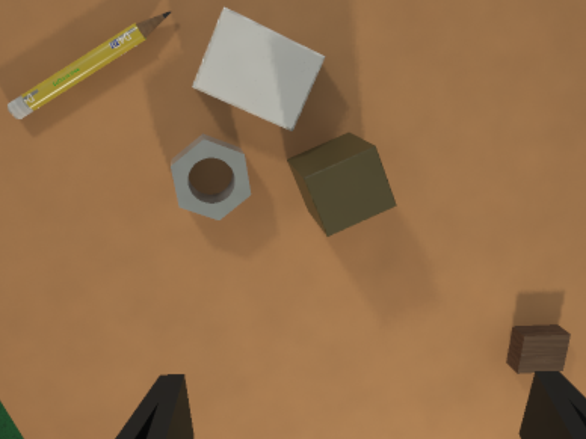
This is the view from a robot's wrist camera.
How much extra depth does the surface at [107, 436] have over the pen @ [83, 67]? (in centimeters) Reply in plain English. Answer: The gap is 6.9cm.
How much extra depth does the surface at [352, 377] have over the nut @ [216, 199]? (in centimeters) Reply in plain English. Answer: The gap is 6.3cm.
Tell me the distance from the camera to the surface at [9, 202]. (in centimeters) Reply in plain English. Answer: The camera is 31.3cm from the surface at [9, 202].
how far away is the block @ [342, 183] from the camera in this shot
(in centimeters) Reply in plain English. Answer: 28.7cm, roughly.
